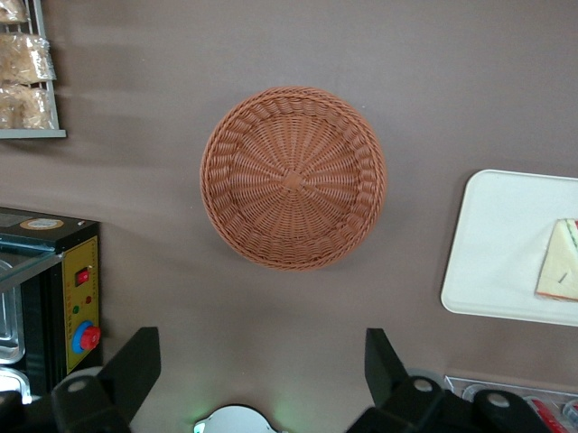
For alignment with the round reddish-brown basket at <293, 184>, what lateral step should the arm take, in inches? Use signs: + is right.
0.7
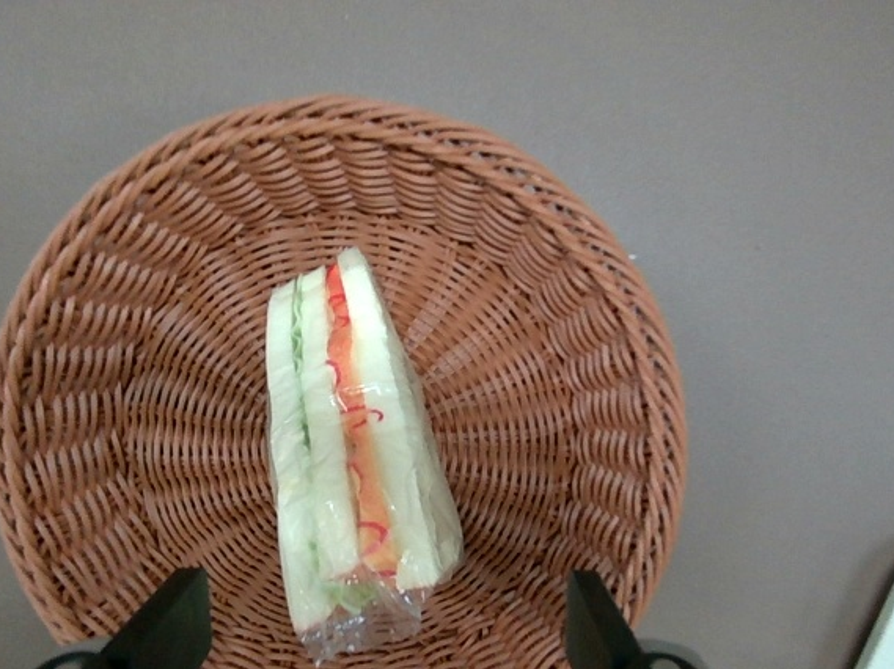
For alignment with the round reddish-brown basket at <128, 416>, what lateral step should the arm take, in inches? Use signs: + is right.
-5.4
